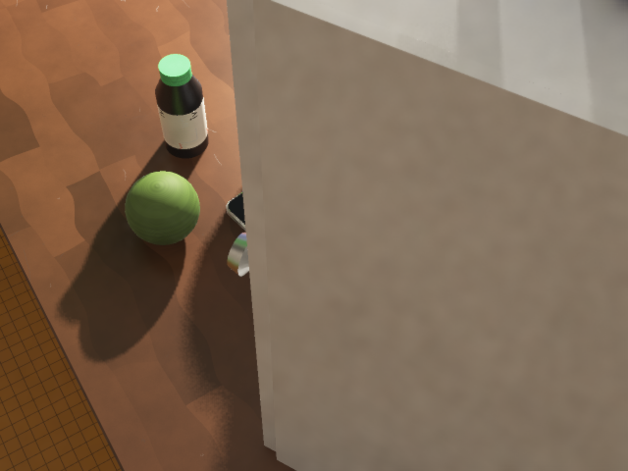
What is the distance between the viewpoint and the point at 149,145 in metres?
0.86

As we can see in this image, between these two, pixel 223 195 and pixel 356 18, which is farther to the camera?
pixel 223 195

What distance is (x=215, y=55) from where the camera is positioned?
3.094 feet

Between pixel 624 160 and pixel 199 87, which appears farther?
pixel 199 87

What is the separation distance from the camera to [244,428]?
0.69 metres

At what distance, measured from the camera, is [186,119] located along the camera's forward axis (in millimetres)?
809

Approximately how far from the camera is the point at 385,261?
14.67 inches

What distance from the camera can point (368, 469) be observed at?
587 millimetres

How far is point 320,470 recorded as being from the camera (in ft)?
2.11

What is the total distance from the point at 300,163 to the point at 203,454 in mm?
401

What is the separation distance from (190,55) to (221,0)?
0.10 metres

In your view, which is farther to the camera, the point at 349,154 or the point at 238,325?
the point at 238,325

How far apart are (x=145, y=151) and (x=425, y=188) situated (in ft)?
1.93

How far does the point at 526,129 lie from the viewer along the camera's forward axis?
27.1 centimetres

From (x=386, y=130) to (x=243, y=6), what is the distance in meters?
0.07

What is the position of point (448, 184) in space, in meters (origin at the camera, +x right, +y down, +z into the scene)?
(0.051, -0.019, 0.311)

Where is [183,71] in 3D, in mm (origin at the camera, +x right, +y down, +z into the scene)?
(-122, -154, 774)

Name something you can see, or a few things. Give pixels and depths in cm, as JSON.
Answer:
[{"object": "ball", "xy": [162, 208], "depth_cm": 74.2}]
